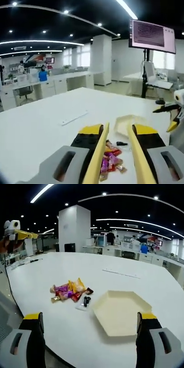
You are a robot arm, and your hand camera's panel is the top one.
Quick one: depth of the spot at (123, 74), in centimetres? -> ~480.9cm.
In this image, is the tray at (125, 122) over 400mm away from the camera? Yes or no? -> Yes.
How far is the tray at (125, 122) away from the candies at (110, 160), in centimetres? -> ~28.8cm.
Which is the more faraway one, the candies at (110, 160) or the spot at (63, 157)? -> The candies at (110, 160).
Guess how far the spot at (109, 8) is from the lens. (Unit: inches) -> ~84.6in.
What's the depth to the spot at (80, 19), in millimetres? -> ~2524mm.
